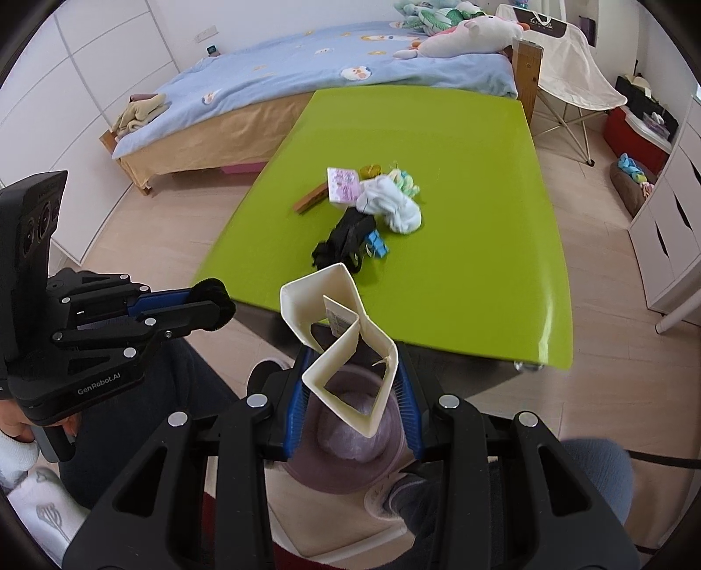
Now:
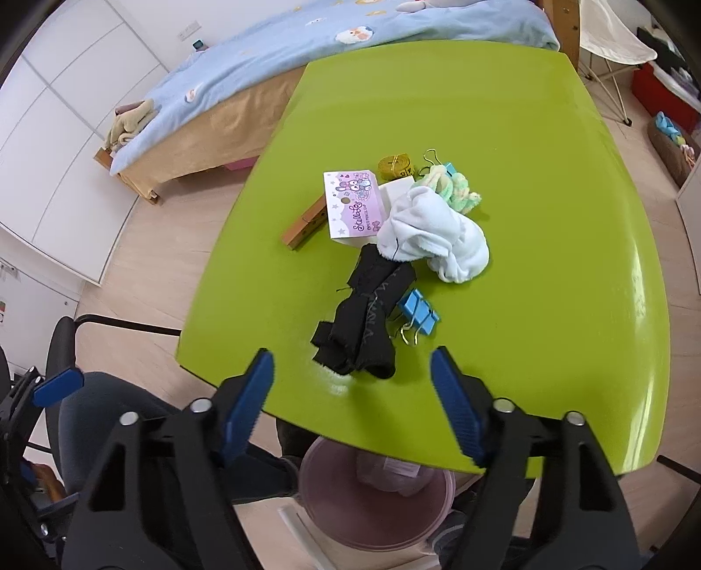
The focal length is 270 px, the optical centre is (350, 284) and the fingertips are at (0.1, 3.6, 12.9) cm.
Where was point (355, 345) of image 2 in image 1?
[341, 246]
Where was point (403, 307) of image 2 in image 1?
[368, 238]
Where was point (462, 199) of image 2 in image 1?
[408, 189]
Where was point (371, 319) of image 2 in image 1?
[350, 235]
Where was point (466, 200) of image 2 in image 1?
[411, 190]
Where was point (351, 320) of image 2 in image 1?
[339, 235]
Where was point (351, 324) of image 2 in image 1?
[339, 237]
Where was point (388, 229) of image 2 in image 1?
[362, 196]
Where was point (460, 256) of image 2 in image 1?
[403, 216]
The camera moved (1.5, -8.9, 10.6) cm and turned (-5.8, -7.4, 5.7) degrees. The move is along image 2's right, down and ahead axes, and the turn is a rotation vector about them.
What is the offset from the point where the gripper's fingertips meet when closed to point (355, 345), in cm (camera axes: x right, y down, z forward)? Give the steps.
Match in image 1: (341, 246)
Lens distortion: small
Without the rotation = (341, 246) rotated by (5.8, 7.4, -5.7) degrees = (371, 217)
Shift in y = 217 − 345 = -128 px
Pixels from centre = 217 − 284 = -67 px
Depth = (focal length × move down − pixels from centre × move ahead) / shift = (270 × (-8.9) − (-67) × 10.6) / (-128) = (-2403 − (-710.2)) / (-128) = -1692.8 / (-128) = 13.2 cm
Right of the camera = (x − centre x) × depth / focal length = (355 − 350) × 13.2 / 270 = 0.2 cm
Down from the camera = (y − centre y) × depth / focal length = (345 − 284) × 13.2 / 270 = 3.0 cm
Offset = (right, down, depth) − fingertips = (0.2, 3.0, 13.2) − (0.1, 3.6, 12.9) = (0.1, -0.6, 0.3) cm
Between the fingers? yes
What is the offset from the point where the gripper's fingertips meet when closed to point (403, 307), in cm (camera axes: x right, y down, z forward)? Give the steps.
Match in image 1: (368, 238)
Lens distortion: small
Without the rotation = (368, 238) rotated by (5.8, 7.4, -5.7) degrees = (398, 205)
Shift in y = 205 − 307 = -102 px
Pixels from centre = 205 − 284 = -79 px
Depth = (focal length × move down − pixels from centre × move ahead) / shift = (270 × (-8.9) − (-79) × 10.6) / (-102) = (-2403 − (-837.4)) / (-102) = -1565.6 / (-102) = 15.3 cm
Right of the camera = (x − centre x) × depth / focal length = (403 − 350) × 15.3 / 270 = 3.0 cm
Down from the camera = (y − centre y) × depth / focal length = (307 − 284) × 15.3 / 270 = 1.3 cm
Offset = (right, down, depth) − fingertips = (3.0, 1.3, 15.3) − (0.1, 3.6, 12.9) = (2.9, -2.3, 2.4) cm
Between the fingers? no
